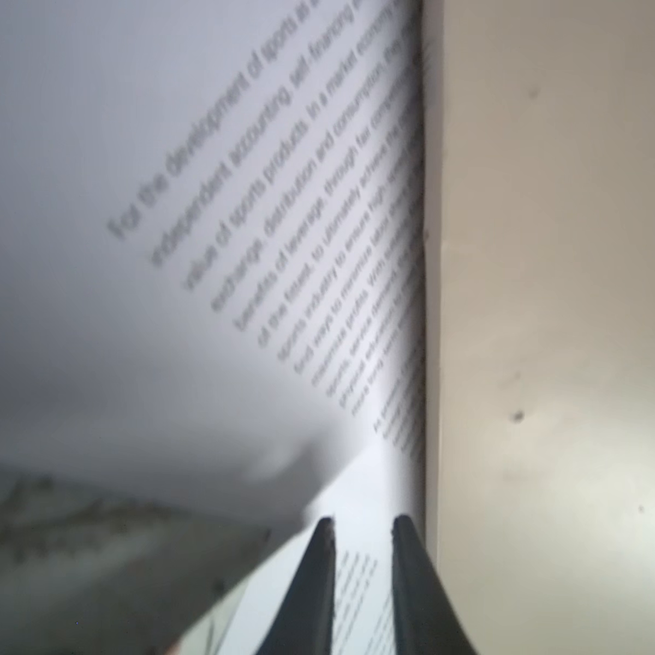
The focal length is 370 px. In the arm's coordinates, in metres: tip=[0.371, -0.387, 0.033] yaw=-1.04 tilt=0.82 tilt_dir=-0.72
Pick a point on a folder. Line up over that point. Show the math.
Folder: at (236, 198)
Going straight down, the gripper lands at: (327, 514)
Offset right in the image: about -0.022 m
Offset up in the image: about 0.077 m
Image right, in the arm's axes = (cos(yaw), sin(yaw)) = (cos(-1.04), sin(-1.04)) = (0.506, -0.862)
Image up, in the arm's axes = (-sin(yaw), cos(yaw)) = (0.862, 0.506)
Move = offset right * image right + offset up * image up = -0.022 * (0.506, -0.862) + 0.077 * (0.862, 0.506) = (0.055, 0.058) m
Goal = tip + move = (0.371, -0.387) + (0.055, 0.058) = (0.426, -0.329) m
Distance to move = sqrt(0.055^2 + 0.058^2) = 0.080 m
Lined up before moving (within 0.02 m)? 0.080 >= 0.02, so no
